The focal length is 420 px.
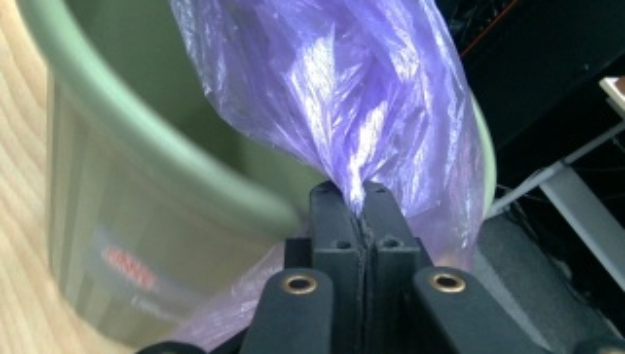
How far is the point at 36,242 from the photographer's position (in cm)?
26.1

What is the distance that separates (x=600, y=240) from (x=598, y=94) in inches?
23.61

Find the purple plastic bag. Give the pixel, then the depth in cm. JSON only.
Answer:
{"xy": [328, 74], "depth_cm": 11.8}

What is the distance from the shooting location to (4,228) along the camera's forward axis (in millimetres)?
256

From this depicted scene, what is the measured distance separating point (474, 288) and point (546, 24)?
1890 millimetres

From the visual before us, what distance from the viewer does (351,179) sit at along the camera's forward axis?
10.2 centimetres

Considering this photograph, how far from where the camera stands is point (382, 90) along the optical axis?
0.406 feet

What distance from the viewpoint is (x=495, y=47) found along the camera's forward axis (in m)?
1.839

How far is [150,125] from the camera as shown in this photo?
0.107 m

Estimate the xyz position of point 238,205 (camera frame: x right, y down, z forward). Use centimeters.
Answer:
(-1.9, 0.7, 11.0)

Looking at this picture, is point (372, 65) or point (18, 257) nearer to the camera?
point (372, 65)

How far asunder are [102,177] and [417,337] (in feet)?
0.394

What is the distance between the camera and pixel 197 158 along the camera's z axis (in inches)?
4.28

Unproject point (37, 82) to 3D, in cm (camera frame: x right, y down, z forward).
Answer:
(-21.4, -7.4, 32.8)

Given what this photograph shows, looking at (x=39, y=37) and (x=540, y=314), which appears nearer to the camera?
(x=39, y=37)

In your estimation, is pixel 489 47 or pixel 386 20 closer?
pixel 386 20

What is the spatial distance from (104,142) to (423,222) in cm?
9.9

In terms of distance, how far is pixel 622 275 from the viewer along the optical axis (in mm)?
1667
